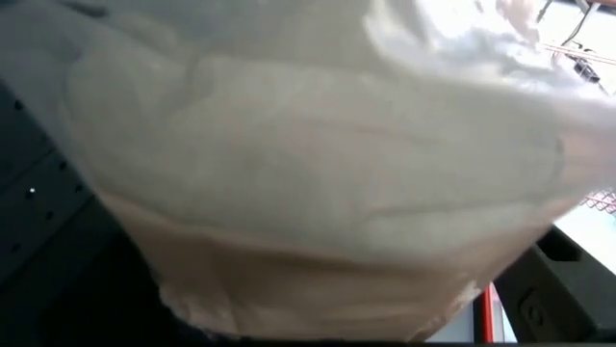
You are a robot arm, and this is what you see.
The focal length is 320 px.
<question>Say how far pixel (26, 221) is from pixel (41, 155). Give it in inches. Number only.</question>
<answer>1.7</answer>
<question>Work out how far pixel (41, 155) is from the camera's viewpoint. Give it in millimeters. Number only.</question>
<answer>205</answer>
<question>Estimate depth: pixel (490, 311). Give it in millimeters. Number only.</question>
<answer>213</answer>
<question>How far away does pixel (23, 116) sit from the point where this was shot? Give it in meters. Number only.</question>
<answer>0.190</answer>
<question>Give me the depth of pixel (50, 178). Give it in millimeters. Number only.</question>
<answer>214</answer>
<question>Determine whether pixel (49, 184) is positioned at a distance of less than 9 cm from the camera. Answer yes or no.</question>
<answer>No</answer>
